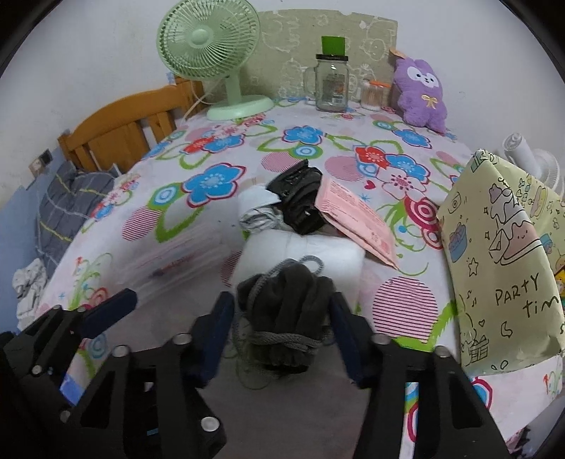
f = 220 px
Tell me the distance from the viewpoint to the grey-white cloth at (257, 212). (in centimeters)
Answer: about 16.6 cm
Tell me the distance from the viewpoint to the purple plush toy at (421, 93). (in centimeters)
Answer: about 33.3 cm
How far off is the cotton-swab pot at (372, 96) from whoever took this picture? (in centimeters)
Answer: about 41.4 cm
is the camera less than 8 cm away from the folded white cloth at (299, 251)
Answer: no
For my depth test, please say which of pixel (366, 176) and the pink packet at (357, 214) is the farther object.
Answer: pixel (366, 176)
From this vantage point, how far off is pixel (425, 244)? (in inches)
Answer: about 6.9 in
